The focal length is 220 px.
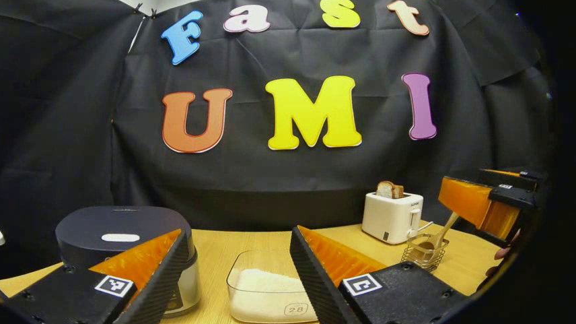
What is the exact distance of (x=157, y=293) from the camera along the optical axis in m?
0.071

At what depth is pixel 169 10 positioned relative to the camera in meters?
0.780

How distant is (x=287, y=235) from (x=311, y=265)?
2.104 ft

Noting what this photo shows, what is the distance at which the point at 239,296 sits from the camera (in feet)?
0.768

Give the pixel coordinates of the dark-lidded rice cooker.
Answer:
[122,237]

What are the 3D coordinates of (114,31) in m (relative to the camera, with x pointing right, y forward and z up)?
(-0.861, 0.618, 0.757)

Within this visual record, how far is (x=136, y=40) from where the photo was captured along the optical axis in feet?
2.525

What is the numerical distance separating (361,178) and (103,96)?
1.173 meters

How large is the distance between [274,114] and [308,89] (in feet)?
0.524

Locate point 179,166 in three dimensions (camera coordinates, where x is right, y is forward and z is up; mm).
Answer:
(-409, 736, -25)

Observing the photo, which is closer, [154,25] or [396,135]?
[396,135]

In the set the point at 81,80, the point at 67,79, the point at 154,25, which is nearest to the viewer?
the point at 67,79

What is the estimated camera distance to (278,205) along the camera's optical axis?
29.32 inches

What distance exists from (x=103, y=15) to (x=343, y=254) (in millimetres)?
1334

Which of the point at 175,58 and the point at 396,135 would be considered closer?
the point at 396,135

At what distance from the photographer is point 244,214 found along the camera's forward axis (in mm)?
748

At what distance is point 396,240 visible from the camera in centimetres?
52.7

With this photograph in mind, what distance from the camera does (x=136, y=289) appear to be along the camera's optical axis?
6.1 centimetres
